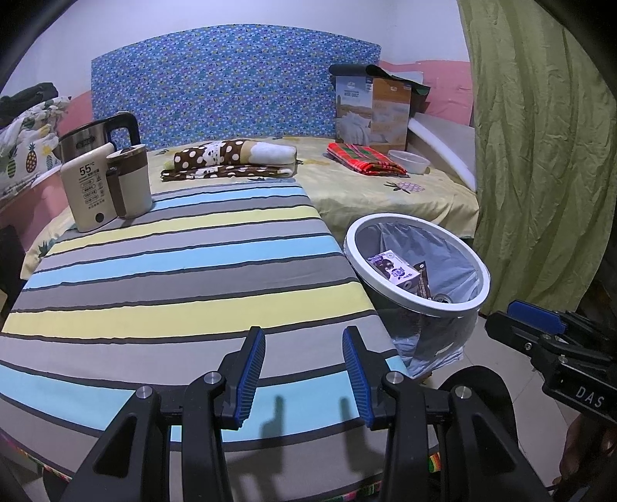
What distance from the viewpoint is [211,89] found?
3.356ft

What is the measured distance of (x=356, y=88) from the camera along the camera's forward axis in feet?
3.35

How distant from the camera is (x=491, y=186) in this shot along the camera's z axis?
75.1 cm

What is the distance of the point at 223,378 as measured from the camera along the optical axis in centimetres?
7.5

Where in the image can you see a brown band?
[132, 161]

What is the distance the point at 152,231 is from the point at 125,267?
9.6 centimetres

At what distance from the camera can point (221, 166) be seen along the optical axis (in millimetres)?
759

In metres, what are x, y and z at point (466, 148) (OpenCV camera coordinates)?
(0.789, -0.603, 0.861)

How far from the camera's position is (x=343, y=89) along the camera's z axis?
3.683ft

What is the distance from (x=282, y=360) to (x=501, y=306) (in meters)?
1.06

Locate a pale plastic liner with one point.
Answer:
(418, 265)

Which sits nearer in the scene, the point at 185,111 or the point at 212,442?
the point at 212,442

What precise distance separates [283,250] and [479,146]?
3.313ft

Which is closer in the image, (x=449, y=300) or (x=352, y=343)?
(x=352, y=343)

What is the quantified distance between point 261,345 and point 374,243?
0.37m

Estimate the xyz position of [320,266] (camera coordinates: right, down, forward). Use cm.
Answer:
(1.7, -0.5, 29.4)

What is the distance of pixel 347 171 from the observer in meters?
0.89

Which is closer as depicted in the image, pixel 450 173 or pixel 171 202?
pixel 171 202

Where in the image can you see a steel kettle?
(91, 139)

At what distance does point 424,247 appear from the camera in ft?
1.40
